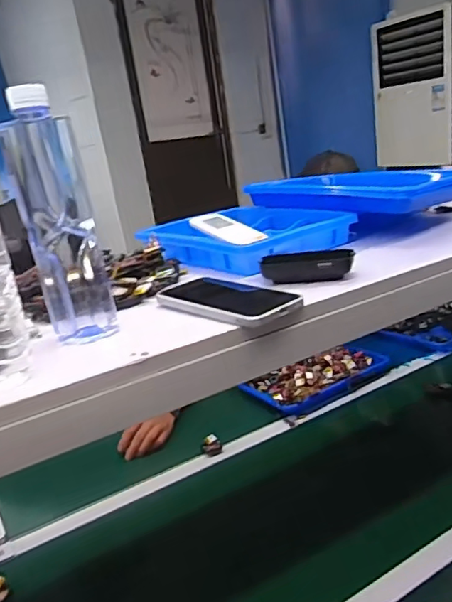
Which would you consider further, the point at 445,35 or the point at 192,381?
the point at 445,35

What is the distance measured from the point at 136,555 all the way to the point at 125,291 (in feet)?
3.159

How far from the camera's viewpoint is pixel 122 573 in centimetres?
130.1

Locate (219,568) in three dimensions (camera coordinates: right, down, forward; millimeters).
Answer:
(-17, 723, 1414)

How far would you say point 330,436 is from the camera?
5.004 ft

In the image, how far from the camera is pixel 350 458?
1517 mm

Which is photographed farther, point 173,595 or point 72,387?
point 173,595

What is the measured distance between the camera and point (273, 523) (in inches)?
58.42

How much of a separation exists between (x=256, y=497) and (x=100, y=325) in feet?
3.685

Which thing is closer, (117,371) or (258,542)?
(117,371)

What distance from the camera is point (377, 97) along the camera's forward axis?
2586 millimetres

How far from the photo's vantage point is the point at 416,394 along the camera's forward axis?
1475 millimetres

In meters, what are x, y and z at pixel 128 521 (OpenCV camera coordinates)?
(-0.249, 0.565, 1.362)

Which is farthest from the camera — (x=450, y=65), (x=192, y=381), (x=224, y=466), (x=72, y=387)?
(x=450, y=65)

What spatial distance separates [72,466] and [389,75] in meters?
2.260

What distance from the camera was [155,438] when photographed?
1.070 meters

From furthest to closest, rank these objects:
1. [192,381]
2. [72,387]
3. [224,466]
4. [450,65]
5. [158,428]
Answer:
[450,65] > [224,466] > [192,381] > [158,428] > [72,387]

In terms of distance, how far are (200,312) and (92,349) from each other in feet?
0.366

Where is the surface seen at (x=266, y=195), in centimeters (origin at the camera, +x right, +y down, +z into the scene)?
(6.7, -17.1, 89.6)

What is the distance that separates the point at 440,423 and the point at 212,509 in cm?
67.9

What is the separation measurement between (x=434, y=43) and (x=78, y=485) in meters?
2.195

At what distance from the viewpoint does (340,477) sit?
1516mm

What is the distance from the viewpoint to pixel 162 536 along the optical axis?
1392 millimetres
